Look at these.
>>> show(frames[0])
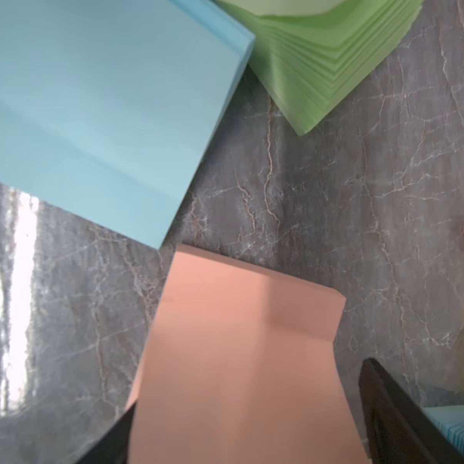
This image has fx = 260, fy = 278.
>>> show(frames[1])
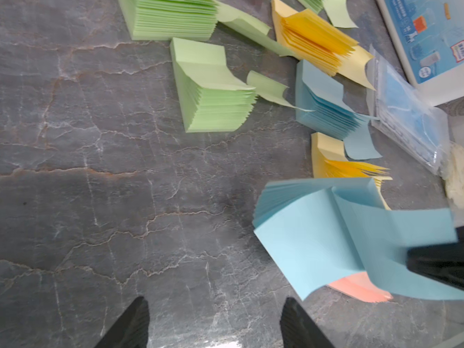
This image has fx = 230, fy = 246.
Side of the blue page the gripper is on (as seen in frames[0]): right
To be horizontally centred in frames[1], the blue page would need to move left.
